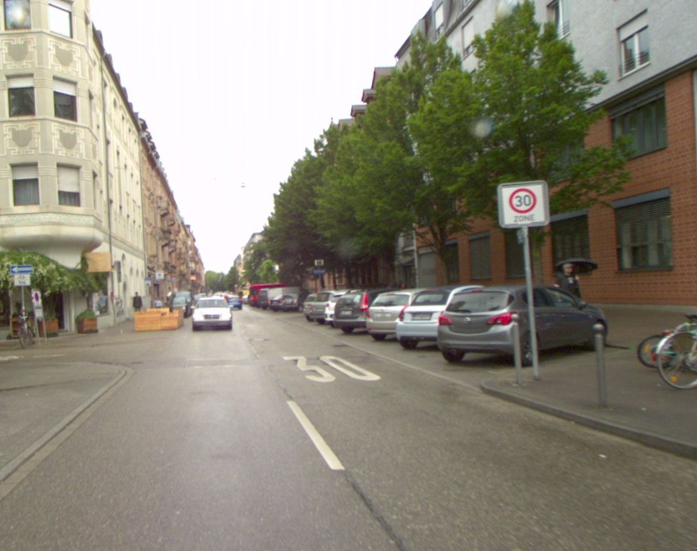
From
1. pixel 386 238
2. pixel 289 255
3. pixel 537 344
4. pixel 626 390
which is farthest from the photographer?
pixel 289 255

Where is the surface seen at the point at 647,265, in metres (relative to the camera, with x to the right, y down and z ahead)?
(9.41, -0.27, 20.89)

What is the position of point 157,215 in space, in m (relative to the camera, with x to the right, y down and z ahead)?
(-20.08, -6.30, 52.86)

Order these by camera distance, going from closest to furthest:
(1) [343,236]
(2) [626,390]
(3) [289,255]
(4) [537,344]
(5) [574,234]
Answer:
(2) [626,390], (4) [537,344], (5) [574,234], (1) [343,236], (3) [289,255]

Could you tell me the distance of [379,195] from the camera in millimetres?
25786

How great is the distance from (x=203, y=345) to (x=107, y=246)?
14367mm

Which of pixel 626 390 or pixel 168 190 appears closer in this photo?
pixel 626 390

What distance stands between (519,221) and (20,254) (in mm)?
19085

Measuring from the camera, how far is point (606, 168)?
1801cm

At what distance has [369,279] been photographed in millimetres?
51025

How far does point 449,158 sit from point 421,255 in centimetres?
1940

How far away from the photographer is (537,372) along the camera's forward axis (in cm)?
990

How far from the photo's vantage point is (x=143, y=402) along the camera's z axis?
7852mm

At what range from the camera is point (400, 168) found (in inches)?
954

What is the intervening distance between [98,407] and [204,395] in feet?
5.40

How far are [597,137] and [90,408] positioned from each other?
67.9 feet

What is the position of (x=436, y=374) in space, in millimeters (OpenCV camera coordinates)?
(1442, 1821, 10425)

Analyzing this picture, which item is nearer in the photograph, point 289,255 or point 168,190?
point 289,255

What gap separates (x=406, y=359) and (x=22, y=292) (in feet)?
50.7

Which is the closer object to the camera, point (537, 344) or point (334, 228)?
point (537, 344)

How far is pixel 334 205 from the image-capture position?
1258 inches

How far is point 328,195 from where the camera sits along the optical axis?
117ft

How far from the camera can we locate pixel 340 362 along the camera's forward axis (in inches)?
478
